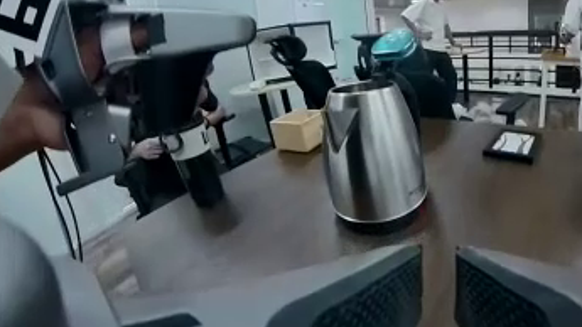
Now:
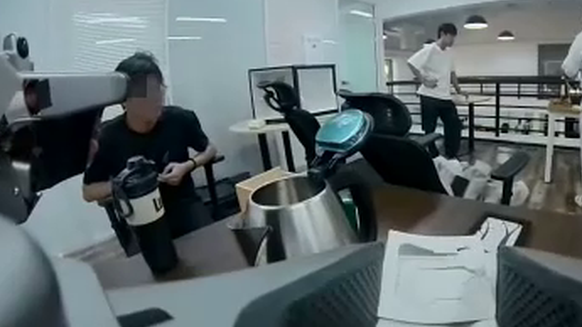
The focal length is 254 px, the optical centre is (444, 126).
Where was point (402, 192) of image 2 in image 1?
[426, 119]
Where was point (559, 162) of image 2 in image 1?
[552, 110]
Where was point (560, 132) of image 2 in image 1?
[552, 82]
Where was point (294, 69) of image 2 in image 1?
[291, 28]
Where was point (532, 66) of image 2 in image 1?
[522, 20]
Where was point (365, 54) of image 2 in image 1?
[355, 12]
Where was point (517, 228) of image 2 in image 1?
[529, 139]
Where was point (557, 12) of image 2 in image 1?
out of view
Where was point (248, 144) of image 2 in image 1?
[249, 106]
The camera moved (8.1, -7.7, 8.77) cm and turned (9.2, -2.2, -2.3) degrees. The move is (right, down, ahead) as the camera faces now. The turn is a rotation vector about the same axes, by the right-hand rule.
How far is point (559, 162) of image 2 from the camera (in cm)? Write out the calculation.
In image 1: (552, 110)
Lens distortion: small
Corrected for the turn = (552, 110) rotated by (-9.2, 2.2, 2.3) degrees = (564, 156)
Parallax in y = 156 - 162 = -6 px, too small to triangulate
Depth by eye ~ 302.5 cm
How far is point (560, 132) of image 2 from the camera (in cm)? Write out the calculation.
In image 1: (552, 82)
Lens distortion: too large to triangulate
Depth by eye ~ 381.3 cm
